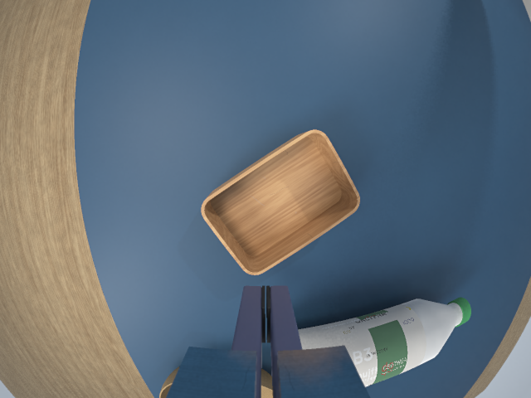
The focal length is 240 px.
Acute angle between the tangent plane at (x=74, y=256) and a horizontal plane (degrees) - 0 degrees
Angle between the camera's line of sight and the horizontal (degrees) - 78 degrees
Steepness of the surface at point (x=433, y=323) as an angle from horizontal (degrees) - 54 degrees
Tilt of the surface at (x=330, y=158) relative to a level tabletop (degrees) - 90 degrees
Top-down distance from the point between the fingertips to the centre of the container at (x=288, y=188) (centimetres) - 4.7 cm
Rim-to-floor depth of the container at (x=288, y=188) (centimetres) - 2.6 cm
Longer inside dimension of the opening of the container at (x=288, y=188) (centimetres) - 8.2 cm
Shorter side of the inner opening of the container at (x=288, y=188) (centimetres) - 5.4 cm
